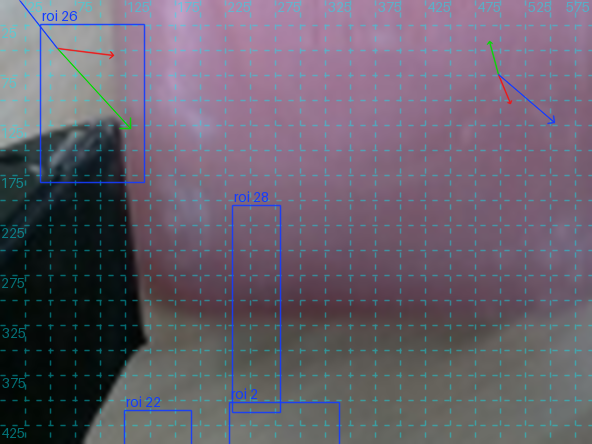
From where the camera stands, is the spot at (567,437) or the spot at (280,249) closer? the spot at (280,249)
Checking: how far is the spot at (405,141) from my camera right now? 9.5 centimetres
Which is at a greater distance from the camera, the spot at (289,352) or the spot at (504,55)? the spot at (289,352)
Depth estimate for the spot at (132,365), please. 13.6 centimetres
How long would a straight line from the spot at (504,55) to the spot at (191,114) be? 3.1 centimetres
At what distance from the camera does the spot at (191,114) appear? 9.7 centimetres
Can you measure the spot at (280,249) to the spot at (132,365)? 4.5 centimetres
